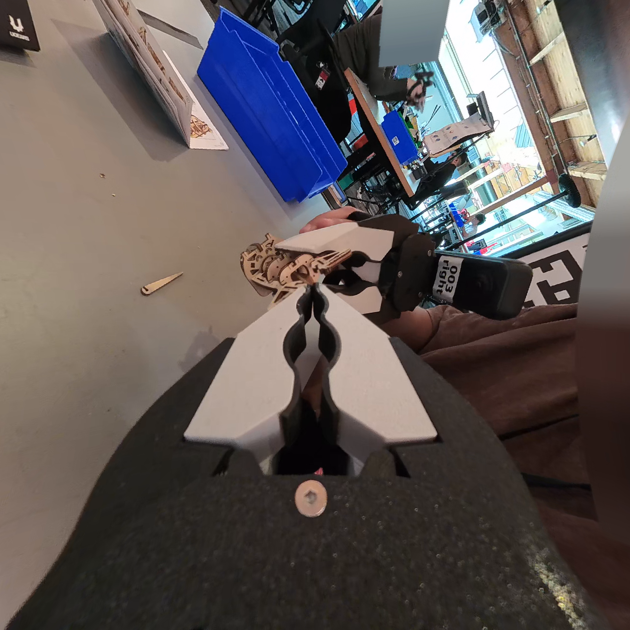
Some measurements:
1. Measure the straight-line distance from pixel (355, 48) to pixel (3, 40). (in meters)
Roughly 2.11 m in a straight line.
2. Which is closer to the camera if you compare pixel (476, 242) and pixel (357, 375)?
Pixel (357, 375), by the look of it.
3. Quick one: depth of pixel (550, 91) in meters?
Close to 4.66 m.
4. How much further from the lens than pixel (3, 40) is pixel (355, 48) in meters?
I'd say 1.44 m.
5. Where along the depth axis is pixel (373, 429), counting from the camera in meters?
That's 0.07 m.
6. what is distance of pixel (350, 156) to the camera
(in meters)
Estimated at 1.65 m.
